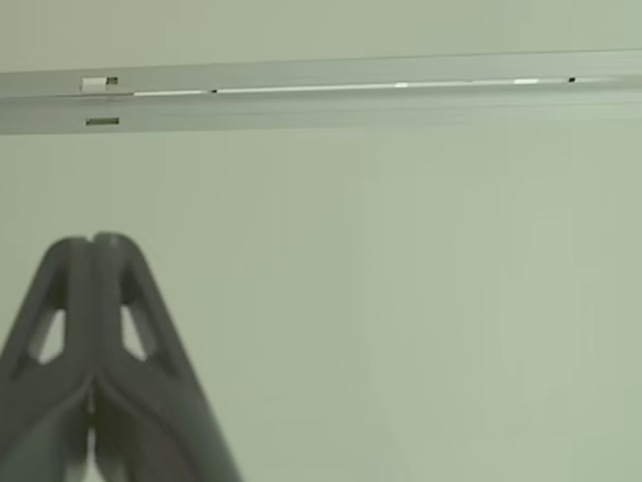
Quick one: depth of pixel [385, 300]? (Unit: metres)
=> Close to 1.001 metres.
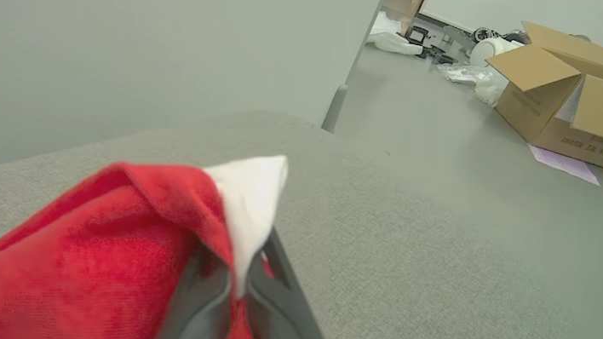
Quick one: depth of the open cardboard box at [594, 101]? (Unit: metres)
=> Close to 1.799 metres.
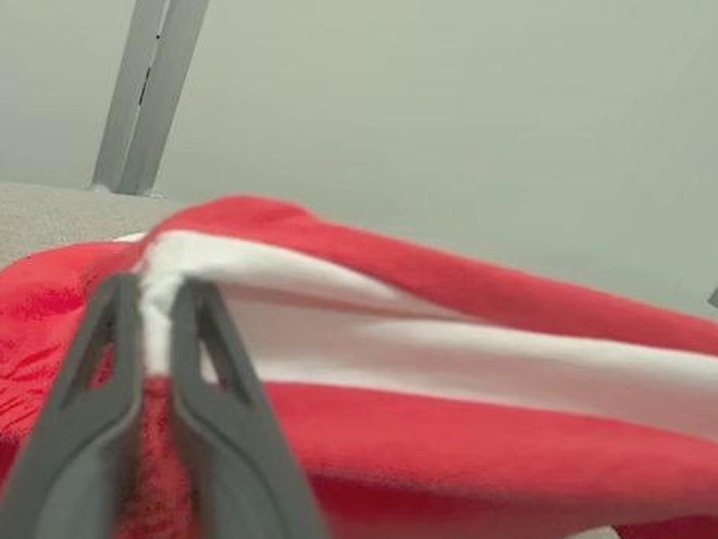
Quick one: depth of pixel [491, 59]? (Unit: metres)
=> Close to 0.943 metres.
